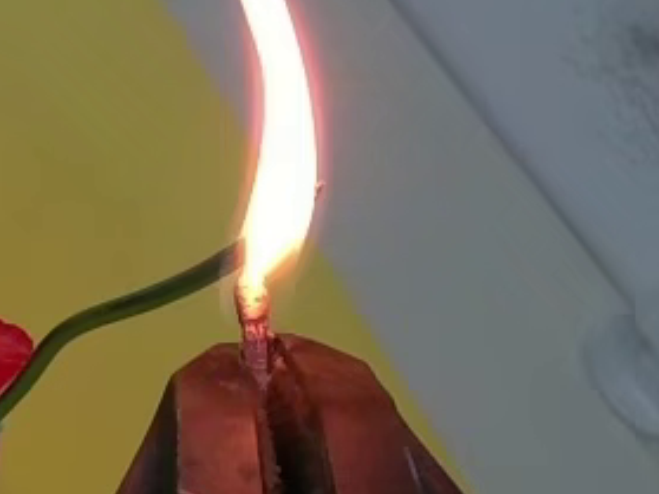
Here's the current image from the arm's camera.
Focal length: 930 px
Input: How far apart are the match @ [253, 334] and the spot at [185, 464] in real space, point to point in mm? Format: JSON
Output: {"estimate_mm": 27}
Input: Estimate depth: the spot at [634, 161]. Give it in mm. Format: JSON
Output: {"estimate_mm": 644}
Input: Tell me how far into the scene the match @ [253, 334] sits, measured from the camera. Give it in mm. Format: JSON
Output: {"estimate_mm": 96}
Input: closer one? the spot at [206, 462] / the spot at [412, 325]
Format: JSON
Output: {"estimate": "spot at [206, 462]"}
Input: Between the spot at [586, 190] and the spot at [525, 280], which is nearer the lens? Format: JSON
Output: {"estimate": "spot at [525, 280]"}
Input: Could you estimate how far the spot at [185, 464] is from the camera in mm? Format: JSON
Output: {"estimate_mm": 70}
